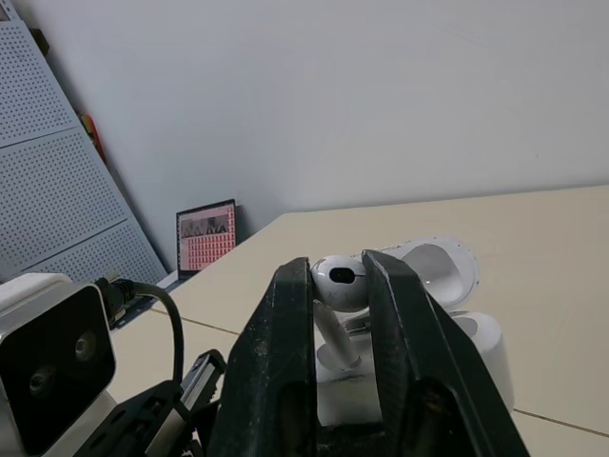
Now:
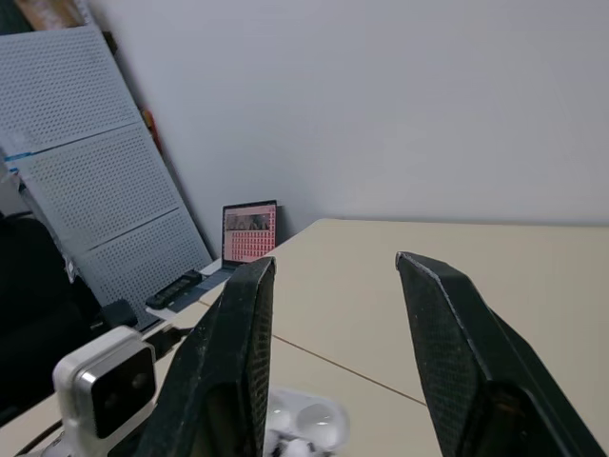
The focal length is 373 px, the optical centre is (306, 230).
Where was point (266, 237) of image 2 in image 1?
[226, 240]
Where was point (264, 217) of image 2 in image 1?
[221, 219]
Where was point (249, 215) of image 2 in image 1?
[206, 219]
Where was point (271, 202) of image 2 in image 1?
[229, 202]
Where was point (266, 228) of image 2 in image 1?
[225, 230]
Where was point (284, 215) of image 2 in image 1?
[244, 214]
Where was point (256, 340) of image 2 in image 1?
on the gripper
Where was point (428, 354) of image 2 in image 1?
on the gripper
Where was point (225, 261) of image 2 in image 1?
[181, 271]
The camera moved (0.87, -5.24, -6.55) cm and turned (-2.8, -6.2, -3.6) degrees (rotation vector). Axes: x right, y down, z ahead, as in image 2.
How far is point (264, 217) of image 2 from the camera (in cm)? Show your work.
In image 1: (221, 219)
Lens distortion: small
Without the rotation = (221, 219) rotated by (2.8, 6.2, 3.6) degrees = (264, 197)
Disparity in y = 197 − 217 = -20 px
Pixels from centre = 197 − 230 = -33 px
Depth = (focal length × move down − pixels from centre × move ahead) ÷ disparity = (373 × (-5.24) − (-33) × (-6.55)) ÷ (-20) = (-1954.52 − 216.15) ÷ (-20) = -2170.67 ÷ (-20) = 108.5 cm
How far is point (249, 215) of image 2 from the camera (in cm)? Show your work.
In image 1: (206, 219)
Lens distortion: small
Without the rotation = (206, 219) rotated by (2.8, 6.2, 3.6) degrees = (249, 196)
Disparity in y = 196 − 215 = -19 px
Pixels from centre = 196 − 230 = -34 px
Depth = (focal length × move down − pixels from centre × move ahead) ÷ disparity = (373 × (-5.24) − (-34) × (-6.55)) ÷ (-19) = (-1954.52 − 222.7) ÷ (-19) = -2177.22 ÷ (-19) = 114.6 cm
